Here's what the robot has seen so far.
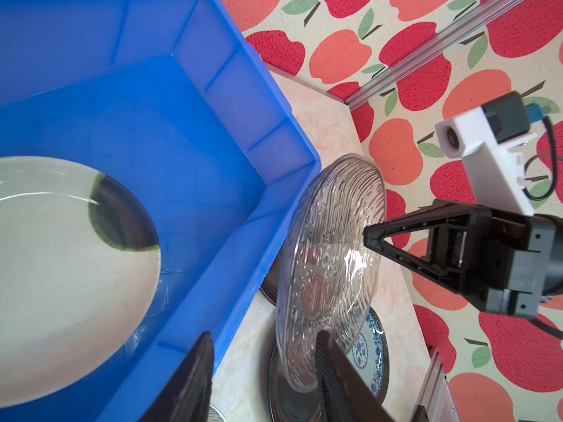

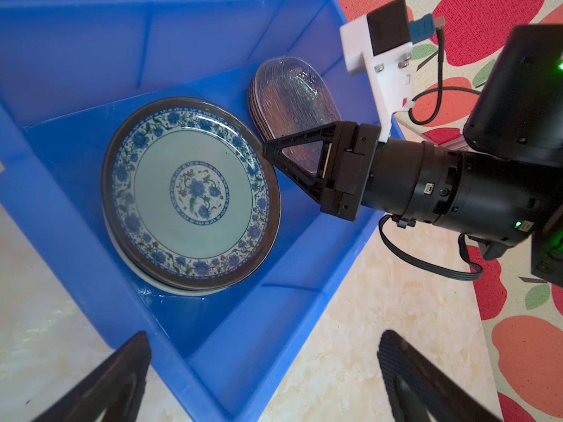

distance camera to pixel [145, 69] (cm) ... 20
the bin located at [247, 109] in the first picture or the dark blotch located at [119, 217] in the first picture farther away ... bin
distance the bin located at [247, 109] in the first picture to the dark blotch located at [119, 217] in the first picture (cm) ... 20
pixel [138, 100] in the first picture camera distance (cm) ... 25
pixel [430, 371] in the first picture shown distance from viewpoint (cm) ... 64
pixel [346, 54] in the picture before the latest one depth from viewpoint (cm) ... 59
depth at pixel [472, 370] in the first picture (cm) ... 66
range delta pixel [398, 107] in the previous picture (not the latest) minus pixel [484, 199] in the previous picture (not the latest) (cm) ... 50
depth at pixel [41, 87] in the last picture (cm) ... 14
